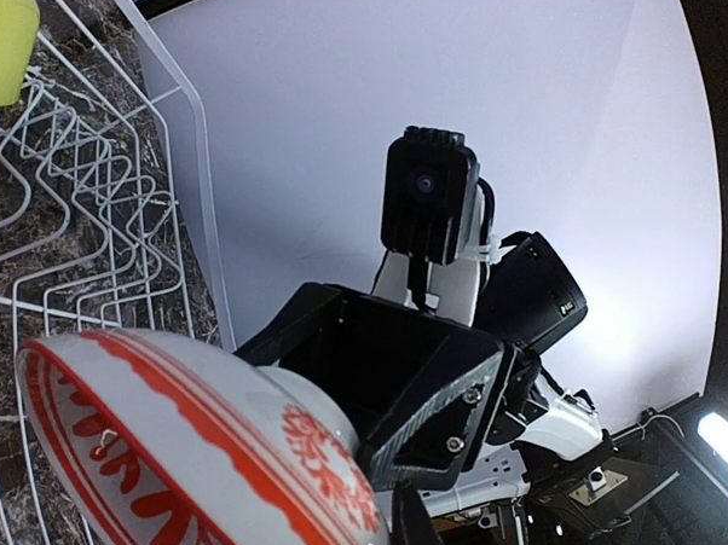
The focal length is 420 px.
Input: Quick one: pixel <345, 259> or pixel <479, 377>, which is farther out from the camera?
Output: Pixel <345, 259>.
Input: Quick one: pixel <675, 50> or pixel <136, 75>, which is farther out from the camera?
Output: Pixel <675, 50>.
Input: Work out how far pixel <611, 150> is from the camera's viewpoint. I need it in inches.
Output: Approximately 23.8 inches.
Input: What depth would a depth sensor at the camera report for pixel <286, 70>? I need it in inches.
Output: Approximately 21.6 inches.
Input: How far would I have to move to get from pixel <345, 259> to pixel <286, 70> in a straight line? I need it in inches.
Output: Approximately 11.7 inches.
